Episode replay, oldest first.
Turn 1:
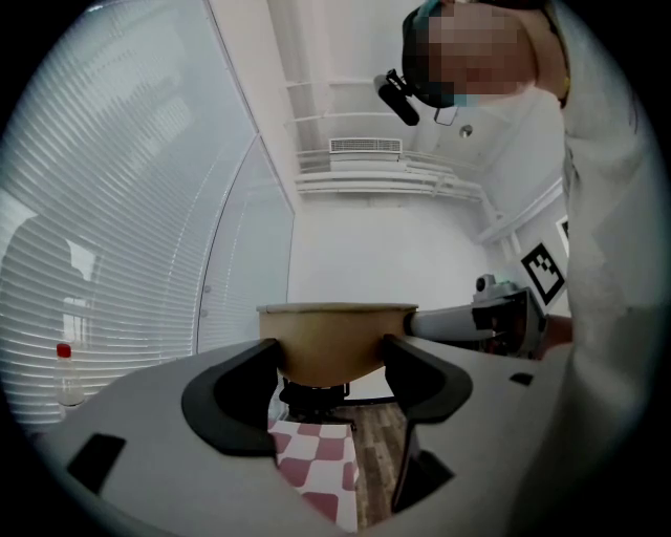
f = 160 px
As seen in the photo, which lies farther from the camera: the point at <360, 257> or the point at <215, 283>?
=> the point at <360, 257>
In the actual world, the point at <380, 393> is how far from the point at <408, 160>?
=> 2.94 m
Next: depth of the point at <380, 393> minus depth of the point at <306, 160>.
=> -0.49 m
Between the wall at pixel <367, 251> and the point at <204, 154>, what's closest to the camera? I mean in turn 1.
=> the point at <204, 154>
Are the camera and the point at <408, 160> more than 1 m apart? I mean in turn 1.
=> yep
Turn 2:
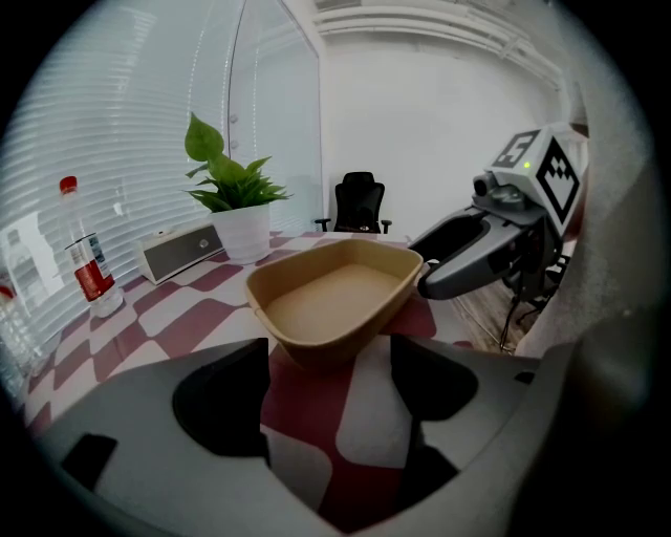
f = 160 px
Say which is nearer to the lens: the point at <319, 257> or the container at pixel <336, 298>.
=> the container at pixel <336, 298>
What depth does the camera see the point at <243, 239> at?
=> 0.24 m
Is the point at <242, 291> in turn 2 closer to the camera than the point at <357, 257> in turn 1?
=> yep
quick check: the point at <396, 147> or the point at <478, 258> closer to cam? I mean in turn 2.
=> the point at <478, 258>
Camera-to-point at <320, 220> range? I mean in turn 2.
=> 1.30 m
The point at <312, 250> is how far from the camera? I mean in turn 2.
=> 0.18 m
